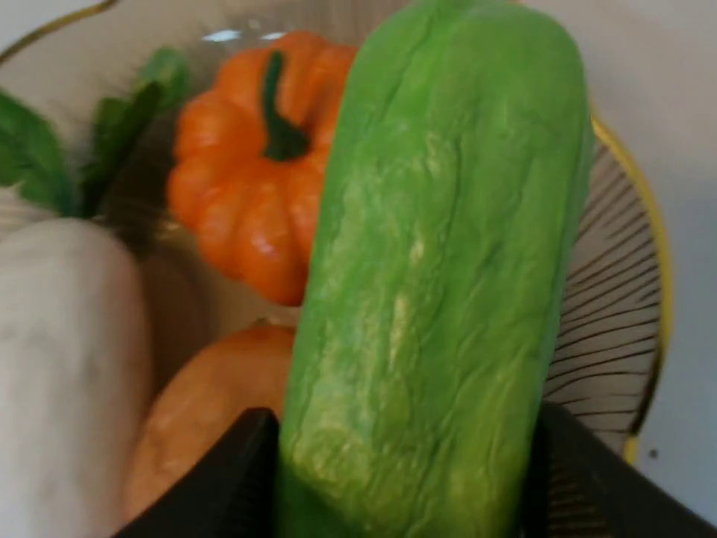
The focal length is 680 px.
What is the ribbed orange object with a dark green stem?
A small toy pumpkin
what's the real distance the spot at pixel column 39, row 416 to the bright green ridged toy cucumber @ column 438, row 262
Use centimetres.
14.4
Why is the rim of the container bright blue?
The rim isn't blue; it is a golden yellow colour.
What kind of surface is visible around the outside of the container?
It is a plain, pale grey surface.
